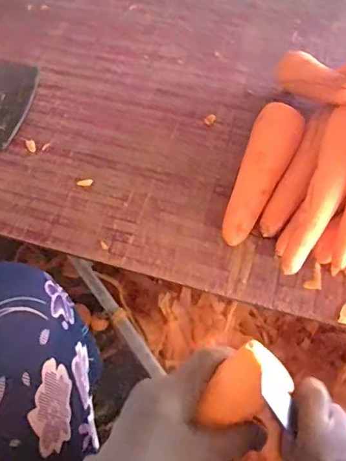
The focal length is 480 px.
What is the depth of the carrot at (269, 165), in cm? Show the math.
Edges: (292, 107), (225, 242)
Actual size ≈ 17.6 cm
Apparent size = √((292 − 225)² + (242 − 107)²) = 151 px
Depth = focal length × actual size ÷ apparent size = 480 × 17.6 ÷ 151 = 55.9 cm
